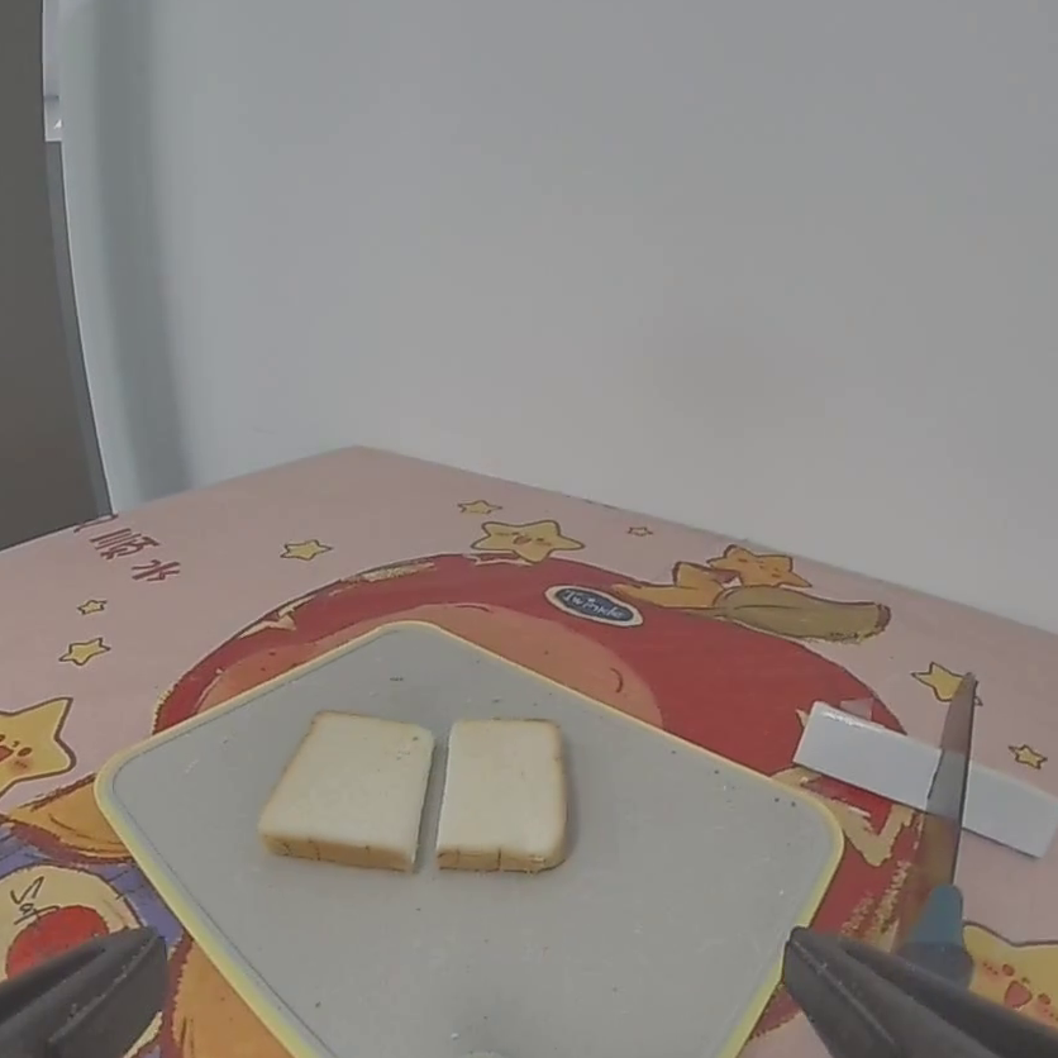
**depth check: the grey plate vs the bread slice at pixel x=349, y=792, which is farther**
The bread slice

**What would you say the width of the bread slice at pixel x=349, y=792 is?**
5.7 cm

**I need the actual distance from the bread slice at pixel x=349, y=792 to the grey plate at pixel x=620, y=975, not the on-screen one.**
11.7 cm

